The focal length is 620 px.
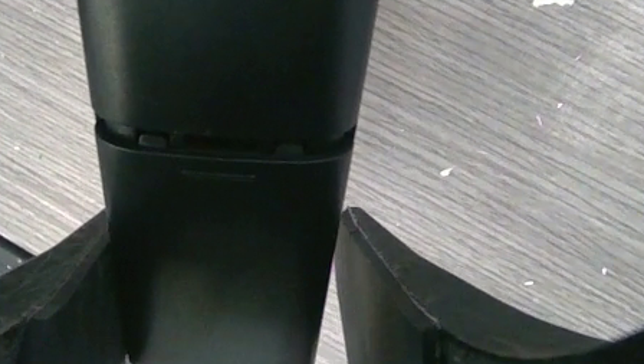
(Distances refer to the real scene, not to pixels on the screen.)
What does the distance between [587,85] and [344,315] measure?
0.366 feet

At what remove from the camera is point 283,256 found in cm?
10.4

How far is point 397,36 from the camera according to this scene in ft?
0.65

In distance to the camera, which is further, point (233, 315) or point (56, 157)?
point (56, 157)

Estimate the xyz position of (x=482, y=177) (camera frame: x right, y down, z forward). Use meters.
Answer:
(0.052, -0.002, 0.213)

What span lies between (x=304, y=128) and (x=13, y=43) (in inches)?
7.27

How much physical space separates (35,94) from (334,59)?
0.19 metres

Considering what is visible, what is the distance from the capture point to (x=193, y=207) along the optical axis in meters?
0.10

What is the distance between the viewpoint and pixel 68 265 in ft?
0.32

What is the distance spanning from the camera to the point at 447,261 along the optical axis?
0.23 metres

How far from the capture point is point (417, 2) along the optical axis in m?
0.19

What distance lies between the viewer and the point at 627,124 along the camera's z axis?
197mm

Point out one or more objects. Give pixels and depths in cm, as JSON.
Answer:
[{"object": "black remote control", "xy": [217, 71], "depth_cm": 8.1}]

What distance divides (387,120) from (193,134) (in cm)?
12.9

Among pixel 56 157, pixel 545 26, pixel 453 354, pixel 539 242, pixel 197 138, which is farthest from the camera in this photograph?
pixel 56 157

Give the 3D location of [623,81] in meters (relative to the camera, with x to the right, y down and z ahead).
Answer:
(0.088, -0.030, 0.192)

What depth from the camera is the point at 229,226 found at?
0.10m

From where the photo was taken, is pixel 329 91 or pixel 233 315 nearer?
pixel 329 91
